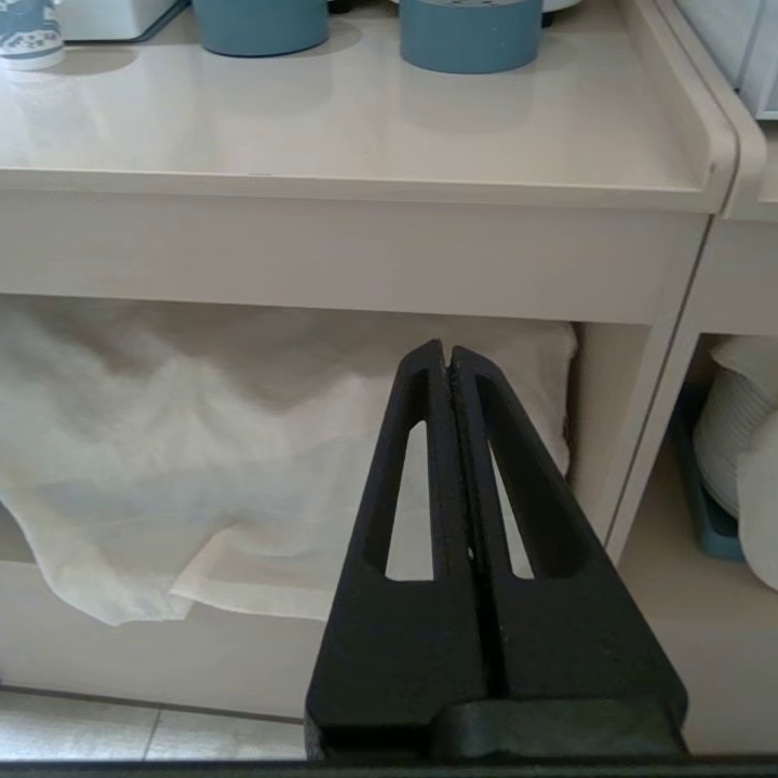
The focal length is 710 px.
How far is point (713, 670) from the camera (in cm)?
79.9
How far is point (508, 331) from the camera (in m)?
0.757
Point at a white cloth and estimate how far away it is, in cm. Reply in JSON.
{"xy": [172, 423], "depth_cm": 76.1}
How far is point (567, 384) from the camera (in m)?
0.754
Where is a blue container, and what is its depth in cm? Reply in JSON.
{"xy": [465, 36], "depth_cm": 55.2}
